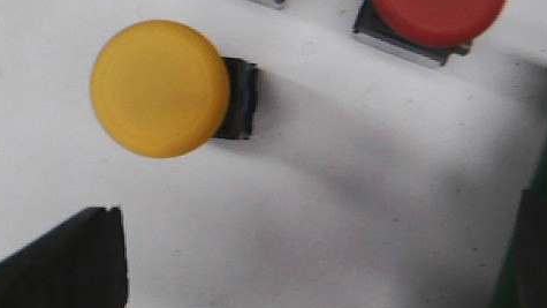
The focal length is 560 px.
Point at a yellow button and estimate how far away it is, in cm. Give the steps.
Position in the image: (160, 85)
Opposite edges: (91, 89), (228, 89)
Span in the image = 228 - 91 = 137 px
True span ~ 3.8 cm
Depth = focal length * true span / span in the image = 560 * 3.8 / 137 = 15.5 cm
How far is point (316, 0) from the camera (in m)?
0.231
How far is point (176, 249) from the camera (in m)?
0.230
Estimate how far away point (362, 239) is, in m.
0.227
